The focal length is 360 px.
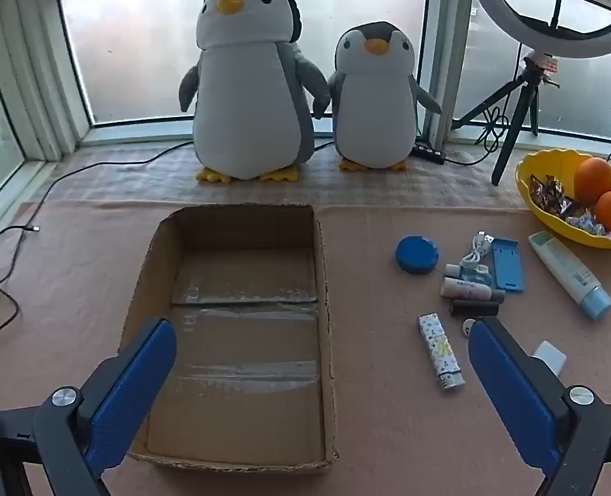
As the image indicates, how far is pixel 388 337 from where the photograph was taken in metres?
0.341

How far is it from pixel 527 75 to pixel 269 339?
49.6 cm

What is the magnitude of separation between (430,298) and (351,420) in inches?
6.15

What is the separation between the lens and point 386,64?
0.414m

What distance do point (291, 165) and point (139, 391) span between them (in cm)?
46.3

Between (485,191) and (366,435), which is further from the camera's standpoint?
(485,191)

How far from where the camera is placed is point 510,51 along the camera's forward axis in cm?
46.8

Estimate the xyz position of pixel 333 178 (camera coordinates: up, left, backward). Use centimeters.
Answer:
(10.0, -4.0, -51.8)

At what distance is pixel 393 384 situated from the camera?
0.308 meters

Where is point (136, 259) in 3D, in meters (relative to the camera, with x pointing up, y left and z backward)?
(-0.017, 0.209, -0.418)

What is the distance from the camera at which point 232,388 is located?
30.5 centimetres

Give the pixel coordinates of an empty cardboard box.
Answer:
(235,464)

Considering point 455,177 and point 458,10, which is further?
point 455,177

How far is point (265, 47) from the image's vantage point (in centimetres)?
40.2

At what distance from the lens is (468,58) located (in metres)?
0.490

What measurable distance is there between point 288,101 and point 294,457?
0.411 m

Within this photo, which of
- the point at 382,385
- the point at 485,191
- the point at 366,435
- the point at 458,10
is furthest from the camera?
the point at 485,191

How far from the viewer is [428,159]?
546mm

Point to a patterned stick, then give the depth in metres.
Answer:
[440,352], 0.316 metres
